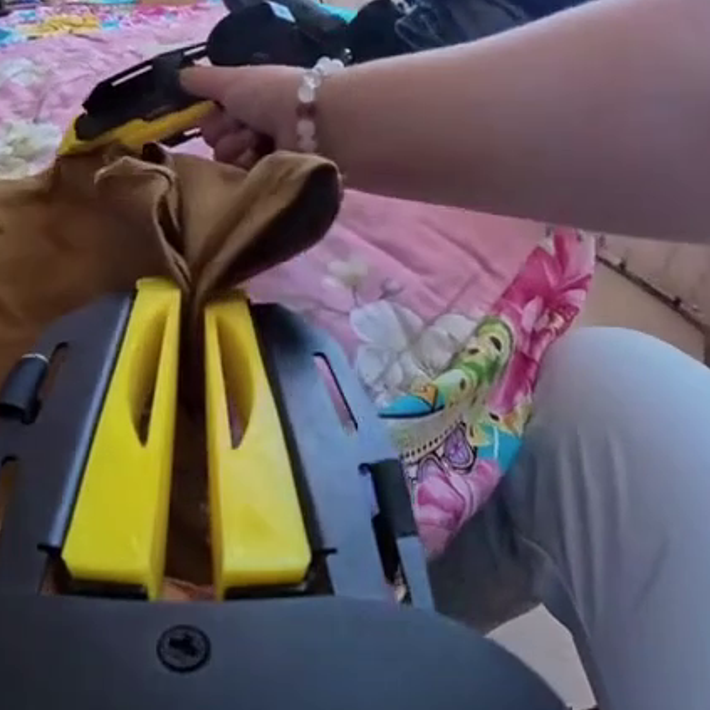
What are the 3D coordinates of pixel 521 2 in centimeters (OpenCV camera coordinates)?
(20.4, -34.8, 40.9)

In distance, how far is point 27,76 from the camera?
47.0 cm

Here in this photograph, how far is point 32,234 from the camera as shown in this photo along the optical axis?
0.867 ft

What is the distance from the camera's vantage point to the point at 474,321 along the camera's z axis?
0.37 meters

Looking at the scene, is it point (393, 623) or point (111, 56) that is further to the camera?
point (111, 56)

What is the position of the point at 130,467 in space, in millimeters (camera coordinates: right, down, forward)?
(-35, 19, 70)

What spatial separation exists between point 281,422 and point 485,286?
0.34m

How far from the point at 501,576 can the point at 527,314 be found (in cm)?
24.4

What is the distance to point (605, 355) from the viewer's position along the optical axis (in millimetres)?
373

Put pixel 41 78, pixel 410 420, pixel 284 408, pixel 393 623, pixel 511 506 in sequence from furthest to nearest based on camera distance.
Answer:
pixel 41 78 → pixel 511 506 → pixel 410 420 → pixel 284 408 → pixel 393 623

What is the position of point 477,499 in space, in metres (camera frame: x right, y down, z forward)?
(0.085, 0.095, 0.316)

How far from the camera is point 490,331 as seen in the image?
36.9 cm

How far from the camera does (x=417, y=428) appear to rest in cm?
29.2

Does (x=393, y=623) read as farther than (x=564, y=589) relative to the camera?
No

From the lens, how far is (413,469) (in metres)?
0.29

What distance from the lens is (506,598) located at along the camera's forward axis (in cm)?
46.5

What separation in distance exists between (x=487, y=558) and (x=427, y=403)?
9.04 inches

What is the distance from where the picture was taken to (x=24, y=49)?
22.05 inches

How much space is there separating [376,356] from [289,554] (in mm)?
240

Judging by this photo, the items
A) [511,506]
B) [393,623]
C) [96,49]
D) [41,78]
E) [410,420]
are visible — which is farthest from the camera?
[96,49]

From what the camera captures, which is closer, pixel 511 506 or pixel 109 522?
pixel 109 522

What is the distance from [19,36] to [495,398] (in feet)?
3.36

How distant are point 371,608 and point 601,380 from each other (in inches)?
13.72
